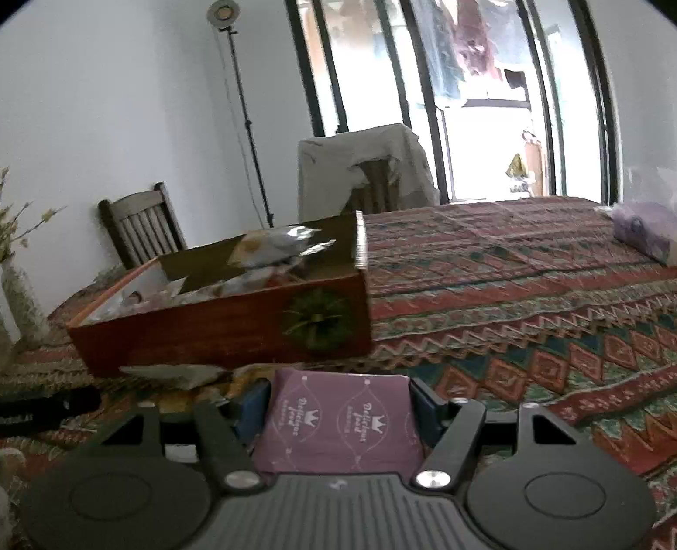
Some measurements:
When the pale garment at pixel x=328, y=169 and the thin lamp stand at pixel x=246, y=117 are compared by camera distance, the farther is the thin lamp stand.
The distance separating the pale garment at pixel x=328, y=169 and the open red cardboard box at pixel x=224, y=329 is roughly 106cm.
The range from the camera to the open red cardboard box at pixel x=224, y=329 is 24cm.
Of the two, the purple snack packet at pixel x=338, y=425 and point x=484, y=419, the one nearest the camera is point x=484, y=419.
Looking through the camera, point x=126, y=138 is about 97cm away.
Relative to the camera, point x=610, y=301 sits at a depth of 24cm.
